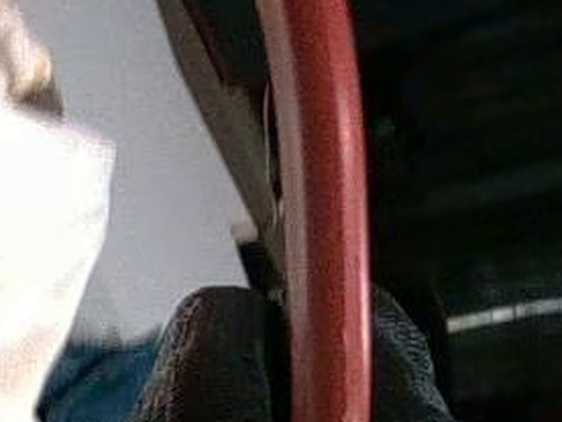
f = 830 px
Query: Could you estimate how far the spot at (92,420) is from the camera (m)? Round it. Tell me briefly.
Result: Along the camera's viewing axis, the spot at (92,420) is 0.31 m out.
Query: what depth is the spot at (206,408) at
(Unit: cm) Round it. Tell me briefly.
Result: The distance between the lens and the spot at (206,408) is 7 cm.
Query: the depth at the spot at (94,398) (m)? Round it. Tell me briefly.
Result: The depth of the spot at (94,398) is 0.31 m.
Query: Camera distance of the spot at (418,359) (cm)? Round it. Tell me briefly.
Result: The camera sees the spot at (418,359) at a depth of 8 cm.
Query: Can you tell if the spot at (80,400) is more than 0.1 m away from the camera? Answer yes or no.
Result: yes
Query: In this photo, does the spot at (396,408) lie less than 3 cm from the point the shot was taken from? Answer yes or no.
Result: no
